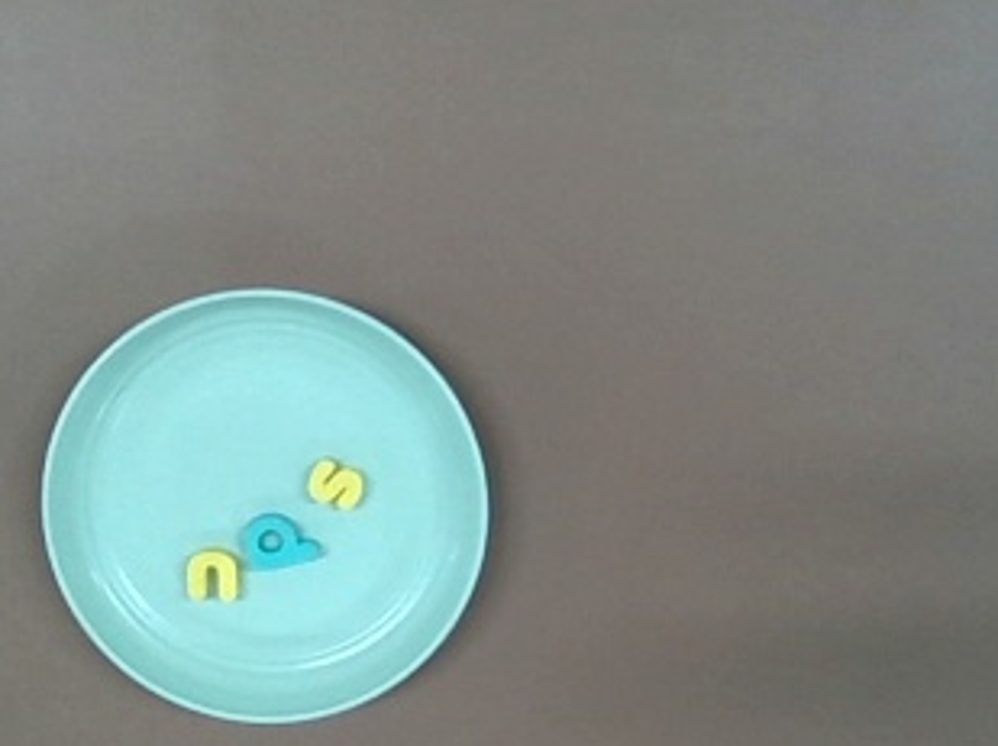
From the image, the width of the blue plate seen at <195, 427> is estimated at 7.8 in.
